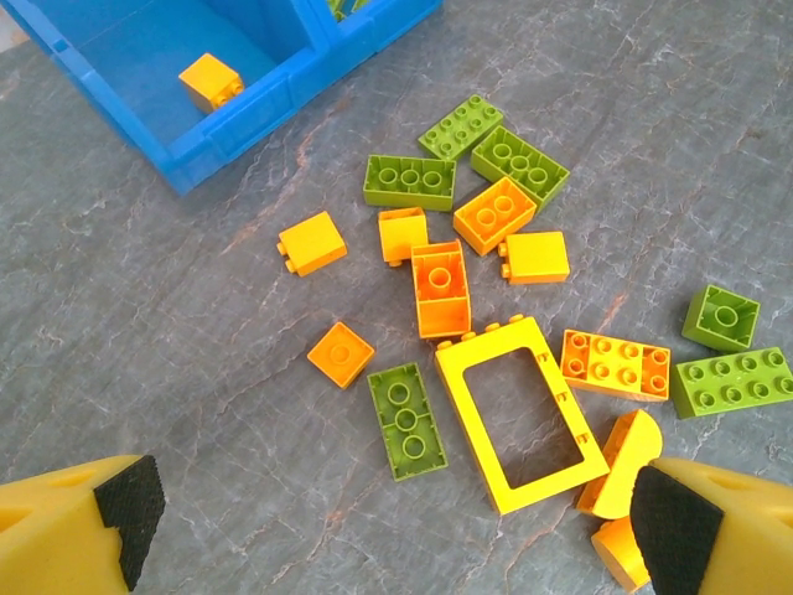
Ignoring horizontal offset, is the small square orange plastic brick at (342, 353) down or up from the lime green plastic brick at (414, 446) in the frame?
up
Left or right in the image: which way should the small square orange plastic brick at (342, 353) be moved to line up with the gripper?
right
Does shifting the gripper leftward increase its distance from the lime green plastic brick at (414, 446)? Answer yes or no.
Yes
